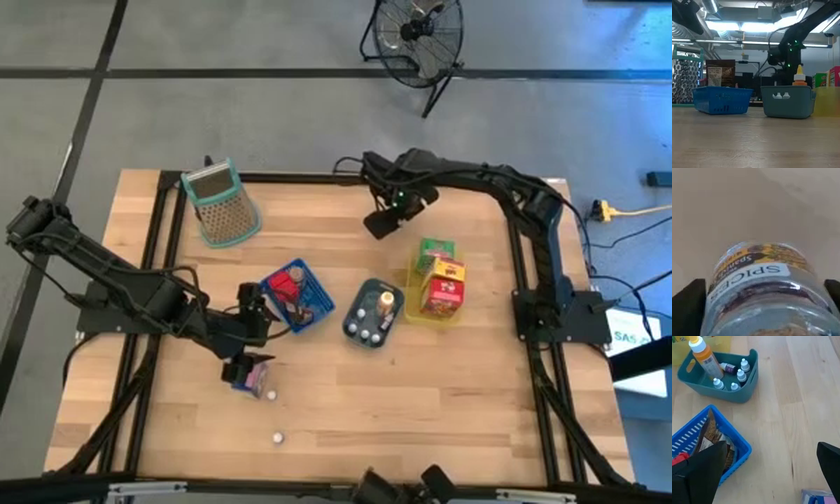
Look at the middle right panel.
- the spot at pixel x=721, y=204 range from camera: 131 mm.
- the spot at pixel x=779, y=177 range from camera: 129 mm.
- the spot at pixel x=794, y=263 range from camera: 94 mm.
